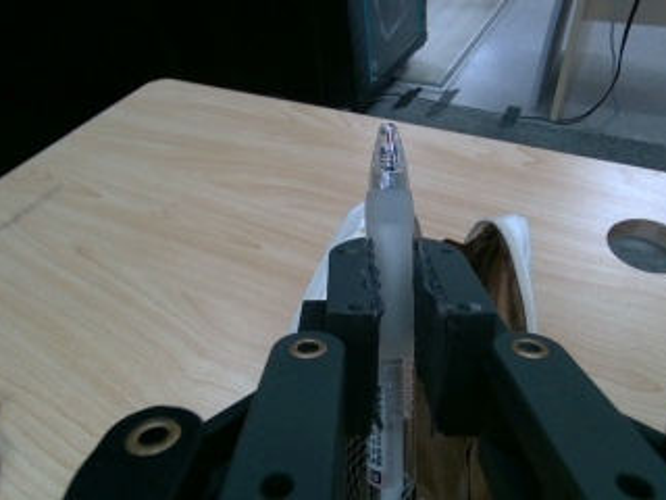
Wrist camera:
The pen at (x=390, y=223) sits 10.9 cm from the camera.
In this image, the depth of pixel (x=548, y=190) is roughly 33.5 cm.
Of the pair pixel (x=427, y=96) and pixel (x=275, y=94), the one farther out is pixel (x=427, y=96).
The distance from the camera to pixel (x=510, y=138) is 141.2 cm.
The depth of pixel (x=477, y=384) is 7.8 cm.
